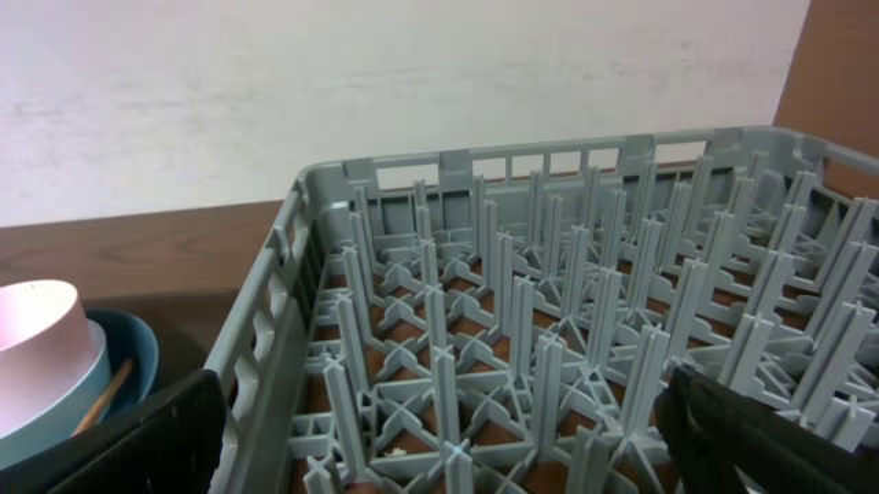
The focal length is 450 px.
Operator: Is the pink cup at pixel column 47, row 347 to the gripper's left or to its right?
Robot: Left.
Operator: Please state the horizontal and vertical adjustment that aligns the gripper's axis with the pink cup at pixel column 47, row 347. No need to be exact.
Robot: Left: 0.22 m, then down: 0.09 m.
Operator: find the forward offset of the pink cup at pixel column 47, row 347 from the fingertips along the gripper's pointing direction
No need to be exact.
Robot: 0.13 m.
